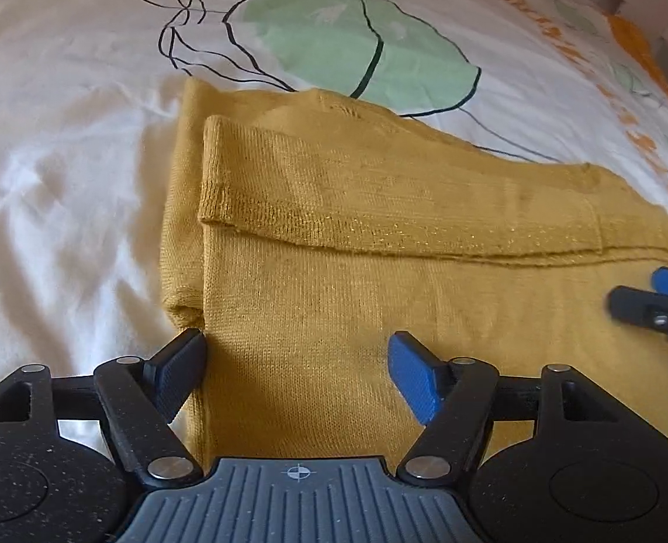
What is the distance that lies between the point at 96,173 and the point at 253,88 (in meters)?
0.122

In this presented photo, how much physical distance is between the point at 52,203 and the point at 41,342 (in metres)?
0.060

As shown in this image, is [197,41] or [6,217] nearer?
[6,217]

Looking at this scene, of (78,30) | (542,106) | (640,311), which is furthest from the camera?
(542,106)

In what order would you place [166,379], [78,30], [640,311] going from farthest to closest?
[78,30]
[640,311]
[166,379]

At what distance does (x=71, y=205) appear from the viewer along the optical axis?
0.147 metres

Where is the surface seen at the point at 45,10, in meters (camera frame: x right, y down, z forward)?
(-0.210, -0.190, 0.224)

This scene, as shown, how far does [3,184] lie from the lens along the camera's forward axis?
0.139 metres

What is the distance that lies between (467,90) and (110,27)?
0.925 ft

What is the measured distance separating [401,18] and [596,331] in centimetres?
36.3

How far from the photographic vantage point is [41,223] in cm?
13.7

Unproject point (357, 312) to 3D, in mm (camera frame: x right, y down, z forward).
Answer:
(9, 16, 163)

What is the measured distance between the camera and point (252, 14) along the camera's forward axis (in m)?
0.310

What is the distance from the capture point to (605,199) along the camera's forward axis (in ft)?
0.925

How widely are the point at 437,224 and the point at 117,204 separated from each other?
0.450ft

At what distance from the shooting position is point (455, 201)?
0.662ft

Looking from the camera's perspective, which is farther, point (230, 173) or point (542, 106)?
point (542, 106)

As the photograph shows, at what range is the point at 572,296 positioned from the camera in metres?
0.206

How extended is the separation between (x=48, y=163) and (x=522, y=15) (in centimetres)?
79.5

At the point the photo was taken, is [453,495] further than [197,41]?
No

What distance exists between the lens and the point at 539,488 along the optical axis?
5.6 cm

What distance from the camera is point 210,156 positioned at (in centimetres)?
16.6

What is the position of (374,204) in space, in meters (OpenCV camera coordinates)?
(0.018, -0.029, 0.185)
